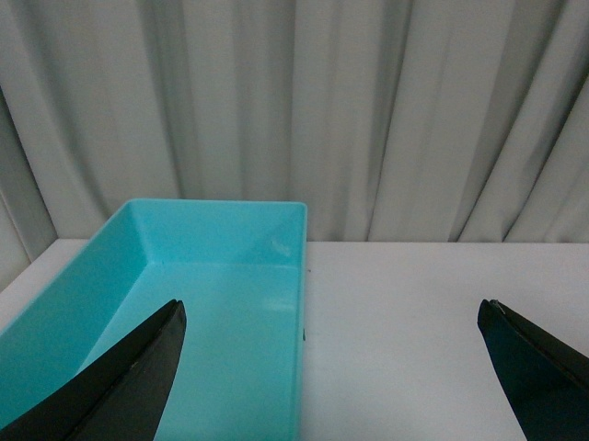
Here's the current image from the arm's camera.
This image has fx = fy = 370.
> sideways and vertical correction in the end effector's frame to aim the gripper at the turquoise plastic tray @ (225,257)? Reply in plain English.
You'd move 10.6 centimetres to the left and 23.4 centimetres down.
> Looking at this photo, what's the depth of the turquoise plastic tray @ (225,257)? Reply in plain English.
Estimated at 52.8 centimetres.
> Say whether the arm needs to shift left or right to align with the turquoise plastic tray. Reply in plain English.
My answer: left.
